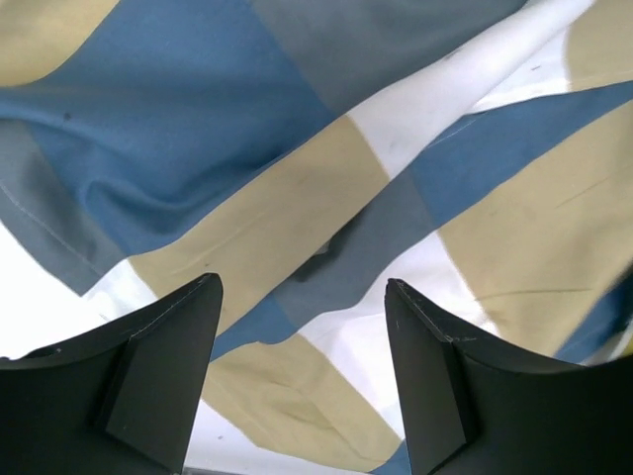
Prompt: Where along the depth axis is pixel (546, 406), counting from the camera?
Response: 1.9 inches.

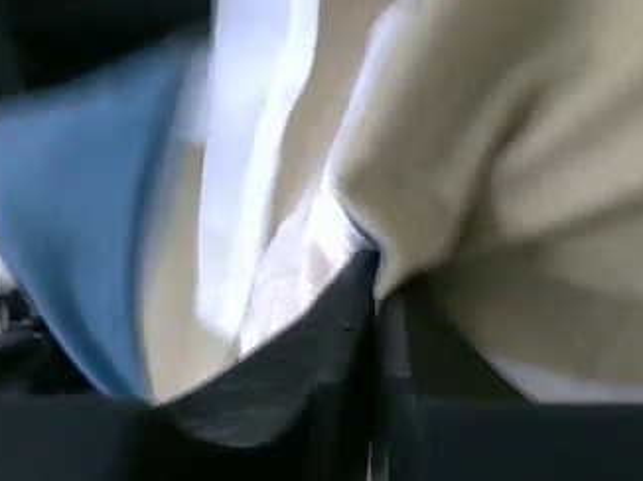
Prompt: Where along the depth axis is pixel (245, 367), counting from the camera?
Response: 3.6 inches.

